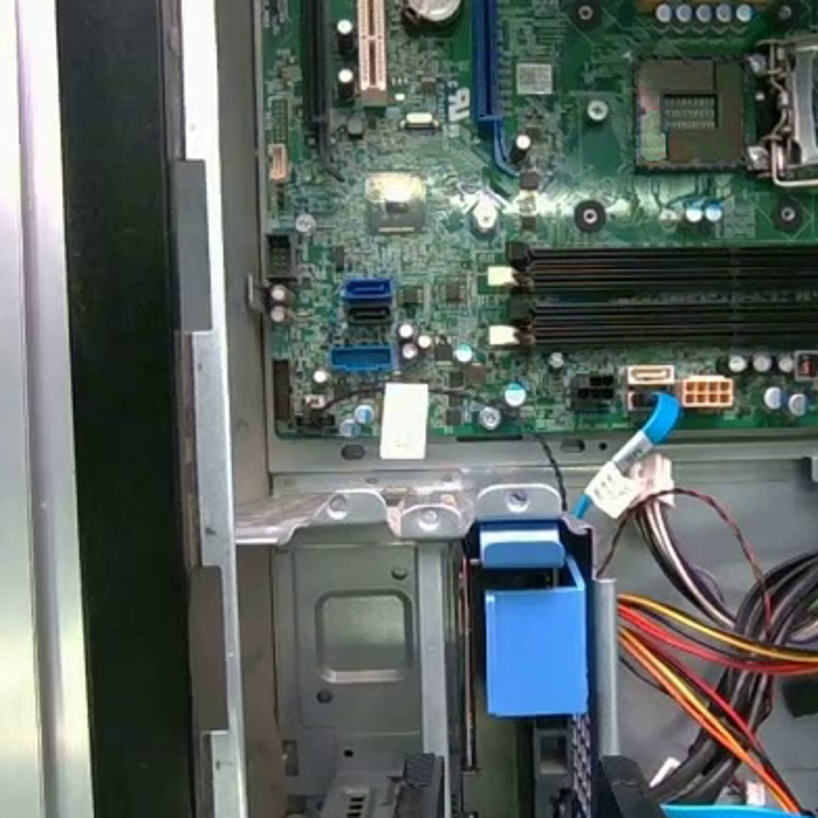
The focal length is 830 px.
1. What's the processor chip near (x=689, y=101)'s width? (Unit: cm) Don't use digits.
Four centimetres.
